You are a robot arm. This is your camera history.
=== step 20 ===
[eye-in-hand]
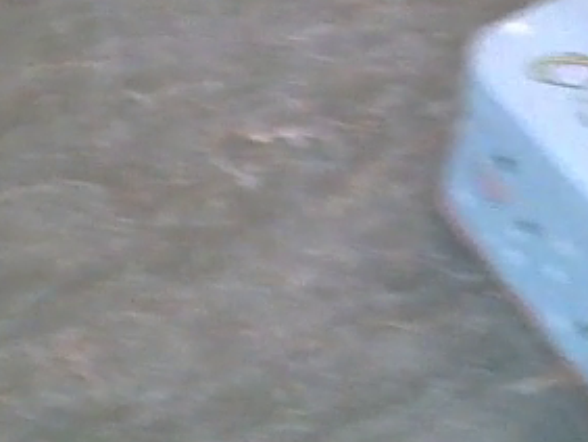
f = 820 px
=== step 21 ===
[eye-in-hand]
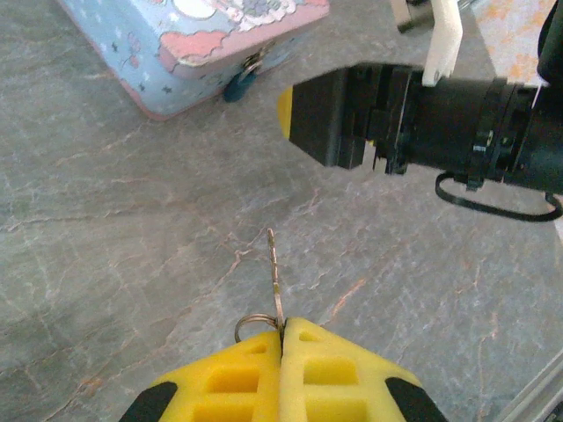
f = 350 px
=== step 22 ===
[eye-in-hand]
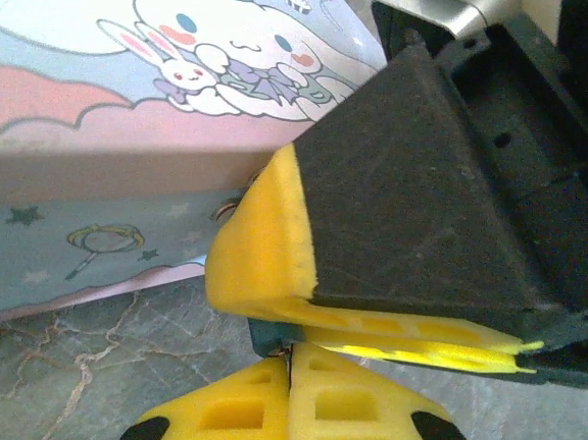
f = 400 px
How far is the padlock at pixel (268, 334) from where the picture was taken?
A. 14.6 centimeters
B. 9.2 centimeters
B. 9.2 centimeters
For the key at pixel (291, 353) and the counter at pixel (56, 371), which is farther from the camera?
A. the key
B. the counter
B. the counter
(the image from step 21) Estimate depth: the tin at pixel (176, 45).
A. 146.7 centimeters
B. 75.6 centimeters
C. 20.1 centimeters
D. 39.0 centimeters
C. 20.1 centimeters
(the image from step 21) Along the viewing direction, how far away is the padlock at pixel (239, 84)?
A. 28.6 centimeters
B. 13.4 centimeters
A. 28.6 centimeters
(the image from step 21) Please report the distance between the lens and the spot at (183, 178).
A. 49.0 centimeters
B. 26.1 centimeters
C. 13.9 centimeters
B. 26.1 centimeters
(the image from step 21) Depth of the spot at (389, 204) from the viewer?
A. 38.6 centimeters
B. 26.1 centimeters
A. 38.6 centimeters
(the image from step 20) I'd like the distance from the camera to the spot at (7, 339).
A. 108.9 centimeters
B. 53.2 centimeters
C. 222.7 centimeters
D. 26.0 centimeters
D. 26.0 centimeters
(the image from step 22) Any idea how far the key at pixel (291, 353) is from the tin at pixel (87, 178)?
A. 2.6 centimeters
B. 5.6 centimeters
B. 5.6 centimeters
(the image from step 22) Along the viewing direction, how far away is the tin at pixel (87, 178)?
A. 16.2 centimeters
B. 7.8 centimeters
B. 7.8 centimeters
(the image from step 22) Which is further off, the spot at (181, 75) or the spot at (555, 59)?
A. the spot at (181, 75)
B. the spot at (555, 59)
A. the spot at (181, 75)
